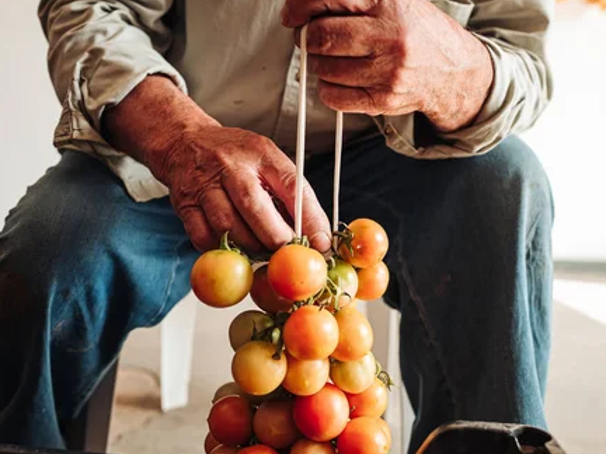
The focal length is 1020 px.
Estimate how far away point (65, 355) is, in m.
1.012
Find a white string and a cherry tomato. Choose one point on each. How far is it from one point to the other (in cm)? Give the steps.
White string: pixel (337, 170), depth ≈ 80.1 cm
Cherry tomato: pixel (222, 278), depth ≈ 73.6 cm
Difference across the image ≈ 11.7 cm
Depth difference = 80.1 - 73.6 = 6.5 cm
Total distance = √(difference across the image² + depth difference²) = √(11.7² + 6.5²) = 13.4 cm
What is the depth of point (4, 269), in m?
0.979
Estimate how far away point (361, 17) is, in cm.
79.8
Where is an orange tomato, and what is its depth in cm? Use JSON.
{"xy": [296, 272], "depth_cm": 72.2}
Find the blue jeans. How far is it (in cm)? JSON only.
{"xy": [149, 261], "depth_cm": 104.6}
